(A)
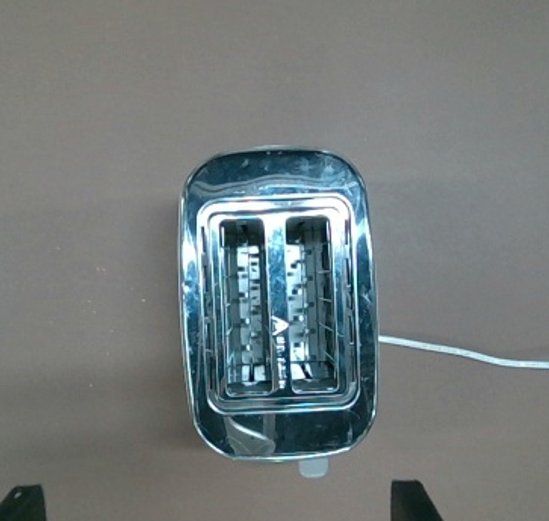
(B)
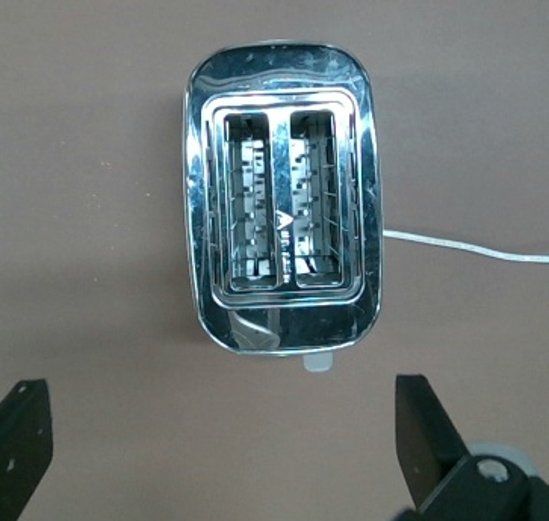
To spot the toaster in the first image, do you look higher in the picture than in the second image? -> No.
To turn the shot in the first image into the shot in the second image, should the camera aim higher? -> No.
